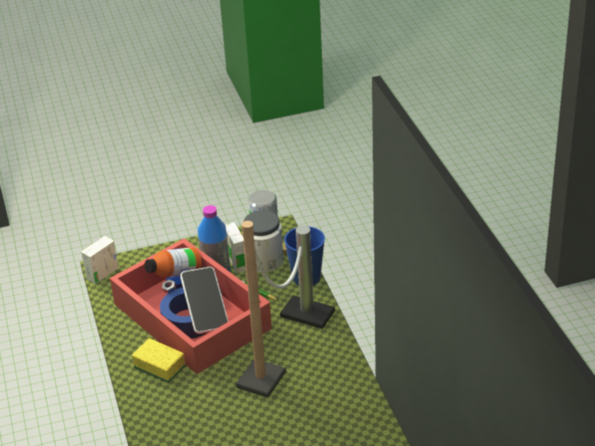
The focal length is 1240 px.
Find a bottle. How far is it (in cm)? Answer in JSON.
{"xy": [213, 237], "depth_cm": 269.9}
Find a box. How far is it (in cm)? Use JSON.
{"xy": [236, 248], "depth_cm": 274.5}
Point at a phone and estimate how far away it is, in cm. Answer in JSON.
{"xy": [204, 299], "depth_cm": 261.3}
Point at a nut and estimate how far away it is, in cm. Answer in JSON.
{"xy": [167, 285], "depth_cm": 267.6}
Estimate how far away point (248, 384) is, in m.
2.49
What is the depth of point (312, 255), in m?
2.67
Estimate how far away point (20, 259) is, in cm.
397.9
